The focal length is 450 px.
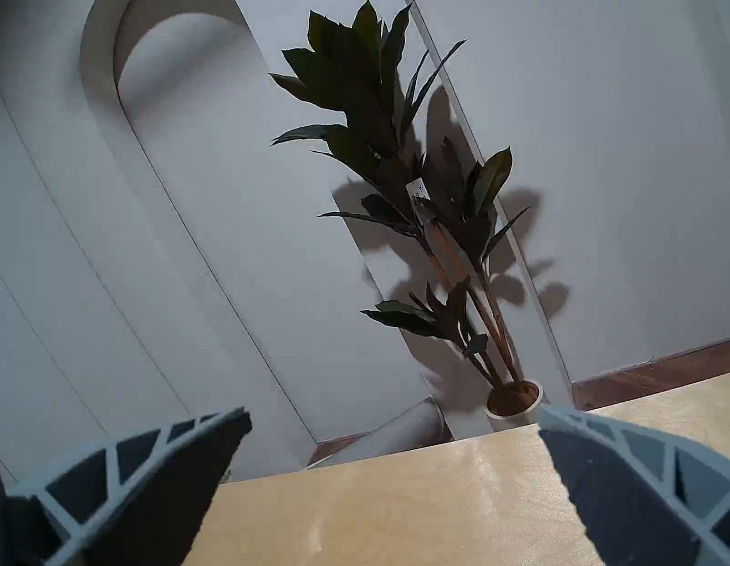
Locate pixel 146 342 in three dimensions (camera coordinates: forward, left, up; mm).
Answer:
(2059, 1023, -273)

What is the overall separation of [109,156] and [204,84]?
485 mm

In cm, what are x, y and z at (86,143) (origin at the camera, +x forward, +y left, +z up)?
(174.8, 114.7, 57.1)

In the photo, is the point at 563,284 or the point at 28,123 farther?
the point at 28,123

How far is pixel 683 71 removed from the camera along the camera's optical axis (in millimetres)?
1212

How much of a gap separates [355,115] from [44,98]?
1.504 metres

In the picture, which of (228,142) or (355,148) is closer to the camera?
(355,148)

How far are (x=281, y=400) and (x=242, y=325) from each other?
1.365 feet

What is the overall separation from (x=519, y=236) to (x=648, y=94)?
63.1 centimetres

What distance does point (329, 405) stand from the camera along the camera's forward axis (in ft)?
7.108

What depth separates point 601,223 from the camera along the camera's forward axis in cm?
147.4

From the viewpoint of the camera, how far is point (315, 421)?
2.233 meters

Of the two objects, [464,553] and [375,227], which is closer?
[464,553]

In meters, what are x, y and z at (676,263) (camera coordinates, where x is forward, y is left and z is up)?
(1.437, -1.104, 0.072)

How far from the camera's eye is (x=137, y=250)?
1.881 metres

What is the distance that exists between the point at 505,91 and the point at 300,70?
72.7 cm

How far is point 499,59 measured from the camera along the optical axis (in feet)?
4.547

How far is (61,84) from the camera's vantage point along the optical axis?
5.520ft

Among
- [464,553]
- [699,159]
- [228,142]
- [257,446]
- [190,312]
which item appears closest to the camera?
[464,553]

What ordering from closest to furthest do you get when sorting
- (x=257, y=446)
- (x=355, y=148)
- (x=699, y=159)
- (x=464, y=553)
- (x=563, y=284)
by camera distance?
(x=464, y=553), (x=355, y=148), (x=699, y=159), (x=563, y=284), (x=257, y=446)

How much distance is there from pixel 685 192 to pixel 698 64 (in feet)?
1.374

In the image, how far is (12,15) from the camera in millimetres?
1624

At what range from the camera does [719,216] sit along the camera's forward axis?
4.367 ft
